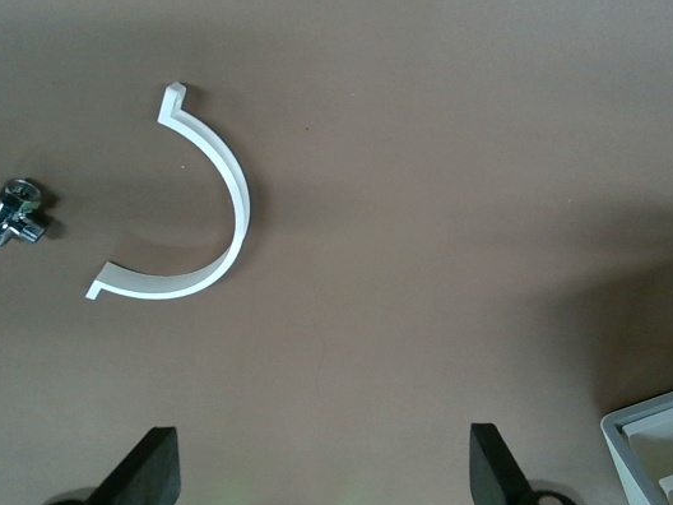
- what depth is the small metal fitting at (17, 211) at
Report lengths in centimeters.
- approx. 38.9 cm
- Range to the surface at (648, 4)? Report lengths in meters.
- approx. 0.325 m
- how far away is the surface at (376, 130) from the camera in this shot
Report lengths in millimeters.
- approx. 371 mm
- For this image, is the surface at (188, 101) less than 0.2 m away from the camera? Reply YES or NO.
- NO
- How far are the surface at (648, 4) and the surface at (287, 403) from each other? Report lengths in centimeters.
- approx. 45.6 cm
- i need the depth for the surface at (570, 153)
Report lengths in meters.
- approx. 0.376 m
